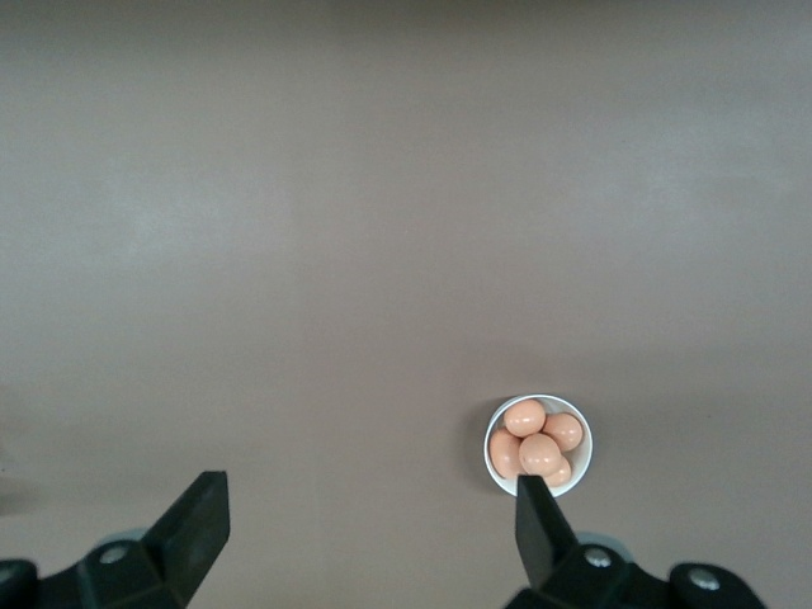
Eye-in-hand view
TCP lateral offset to the white bowl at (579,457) (mm) = right by 200
TCP lateral offset to the egg at (525,418) (mm) = right by 137
forward gripper travel left to the egg at (525,418) (mm) = 342
